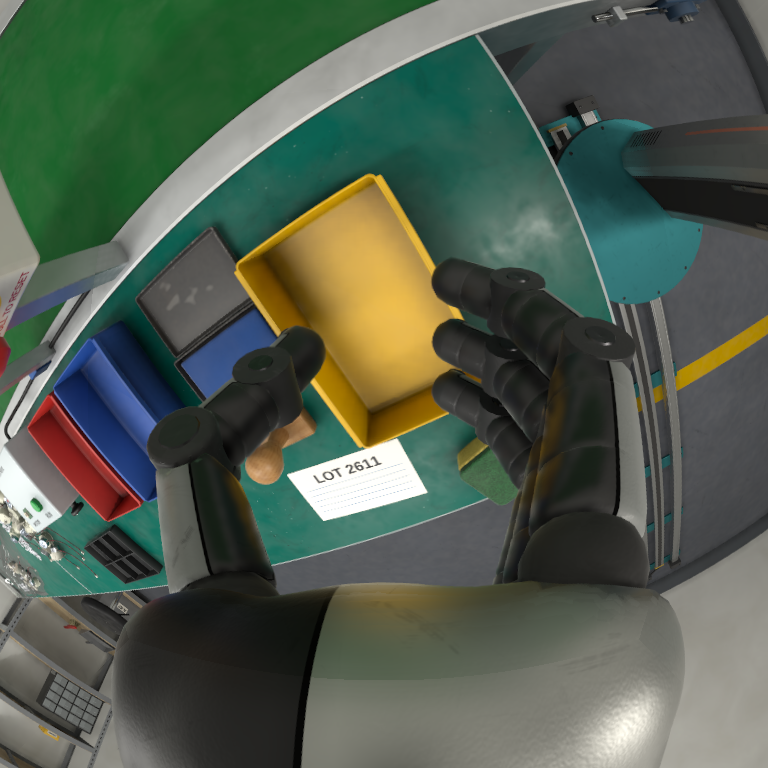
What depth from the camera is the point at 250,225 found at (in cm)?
26.4

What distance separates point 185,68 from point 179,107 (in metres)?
0.04

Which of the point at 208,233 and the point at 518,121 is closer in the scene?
the point at 518,121

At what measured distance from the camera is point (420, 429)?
341mm

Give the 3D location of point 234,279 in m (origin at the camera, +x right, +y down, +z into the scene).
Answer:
(-0.122, -0.085, 0.283)

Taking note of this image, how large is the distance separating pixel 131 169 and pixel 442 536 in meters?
1.58

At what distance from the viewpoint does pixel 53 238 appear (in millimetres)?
271

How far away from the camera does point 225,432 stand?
3.72 inches

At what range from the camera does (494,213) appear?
0.817 feet

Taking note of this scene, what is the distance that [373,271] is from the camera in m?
0.28

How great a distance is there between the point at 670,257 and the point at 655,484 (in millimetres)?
1058

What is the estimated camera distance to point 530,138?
21.9 cm

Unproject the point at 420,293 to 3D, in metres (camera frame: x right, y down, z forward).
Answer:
(0.028, -0.069, 0.281)

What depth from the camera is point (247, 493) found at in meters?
0.40

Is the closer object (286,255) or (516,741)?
(516,741)

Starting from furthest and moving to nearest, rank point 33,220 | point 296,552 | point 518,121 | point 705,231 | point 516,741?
point 705,231, point 296,552, point 33,220, point 518,121, point 516,741

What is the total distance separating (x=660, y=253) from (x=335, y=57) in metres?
0.83

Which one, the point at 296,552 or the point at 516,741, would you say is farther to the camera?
the point at 296,552

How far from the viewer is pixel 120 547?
50.2cm

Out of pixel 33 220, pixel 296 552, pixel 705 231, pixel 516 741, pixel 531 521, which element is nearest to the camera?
pixel 516 741

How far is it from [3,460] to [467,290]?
0.62 m

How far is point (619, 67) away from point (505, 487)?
1.18m

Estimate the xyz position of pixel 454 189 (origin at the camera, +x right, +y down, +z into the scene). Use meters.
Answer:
(0.051, -0.140, 0.244)
